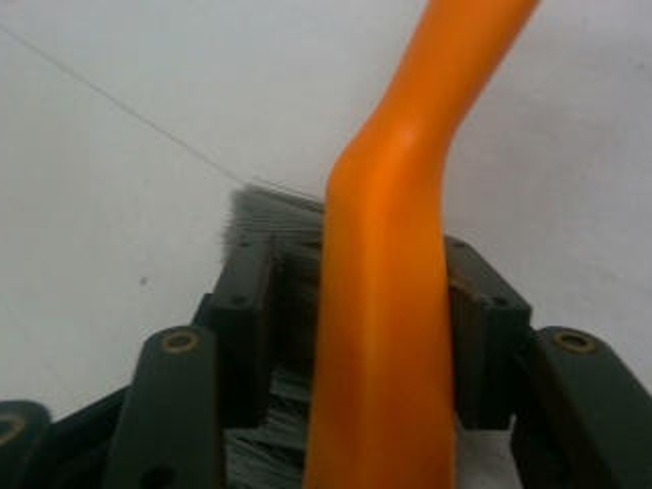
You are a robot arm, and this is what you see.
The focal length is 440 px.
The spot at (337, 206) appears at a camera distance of 9.1 cm.
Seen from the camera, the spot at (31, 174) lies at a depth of 18.7 cm.
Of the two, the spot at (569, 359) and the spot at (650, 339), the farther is the spot at (650, 339).
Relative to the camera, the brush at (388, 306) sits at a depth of 8.0 cm.
